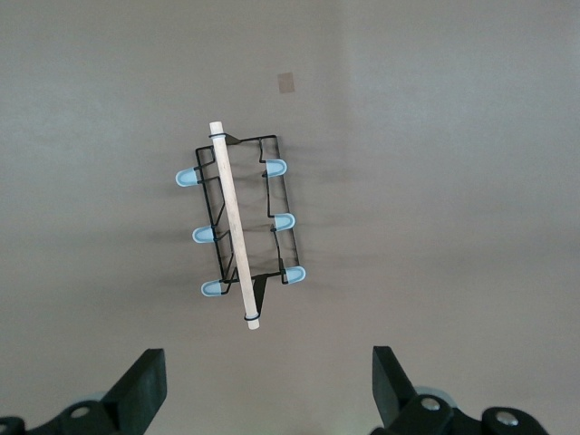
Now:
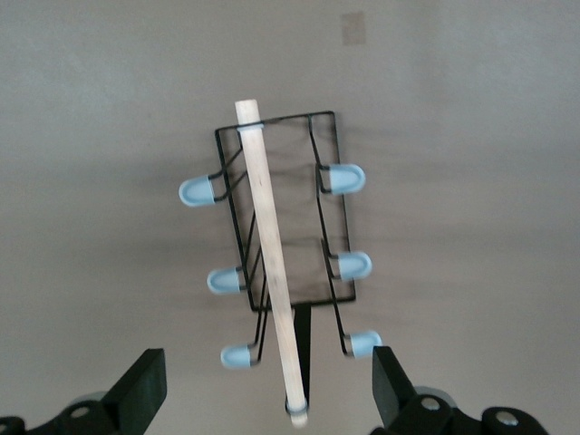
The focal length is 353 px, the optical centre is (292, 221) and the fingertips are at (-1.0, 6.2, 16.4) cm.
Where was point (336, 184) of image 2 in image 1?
[270, 171]
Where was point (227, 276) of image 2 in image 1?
[205, 231]
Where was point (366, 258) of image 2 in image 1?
[292, 216]
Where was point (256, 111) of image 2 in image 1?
[221, 127]
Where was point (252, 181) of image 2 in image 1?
[220, 167]
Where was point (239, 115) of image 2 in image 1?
[211, 129]
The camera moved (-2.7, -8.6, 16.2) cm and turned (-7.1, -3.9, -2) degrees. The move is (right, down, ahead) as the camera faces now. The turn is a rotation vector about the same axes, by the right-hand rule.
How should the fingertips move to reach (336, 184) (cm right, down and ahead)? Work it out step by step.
Match in image 1: (270, 171)
Lens distortion: small
Without the rotation = (270, 171) rotated by (7.1, 3.9, 2) degrees = (296, 125)
Disparity in y = 125 - 184 = -59 px
Pixels from centre = 125 - 221 = -96 px
Depth = (focal length * move down - pixels from centre * move ahead) / disparity = (353 * (-8.6) - (-96) * 16.2) / (-59) = (-3035.8 - (-1555.2)) / (-59) = -1480.6 / (-59) = 25.1 cm
Right of the camera = (x - centre x) * depth / focal length = (336 - 292) * 25.1 / 353 = 3.1 cm
Down from the camera = (y - centre y) * depth / focal length = (184 - 221) * 25.1 / 353 = -2.6 cm
Offset = (right, down, depth) - fingertips = (3.1, -2.6, 25.1) - (-1.0, 6.2, 16.4) = (4.1, -8.8, 8.7) cm
Between the fingers? no
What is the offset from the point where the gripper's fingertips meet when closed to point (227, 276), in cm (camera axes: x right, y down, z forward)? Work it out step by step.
Match in image 1: (205, 231)
Lens distortion: small
Without the rotation = (205, 231) rotated by (7.1, 3.9, 2) degrees = (230, 185)
Disparity in y = 185 - 276 = -91 px
Pixels from centre = 185 - 221 = -36 px
Depth = (focal length * move down - pixels from centre * move ahead) / disparity = (353 * (-8.6) - (-36) * 16.2) / (-91) = (-3035.8 - (-583.2)) / (-91) = -2452.6 / (-91) = 27.0 cm
Right of the camera: about -5.1 cm
Down from the camera: about 4.3 cm
Offset = (right, down, depth) - fingertips = (-5.1, 4.3, 27.0) - (-1.0, 6.2, 16.4) = (-4.1, -1.9, 10.6) cm
Between the fingers? no
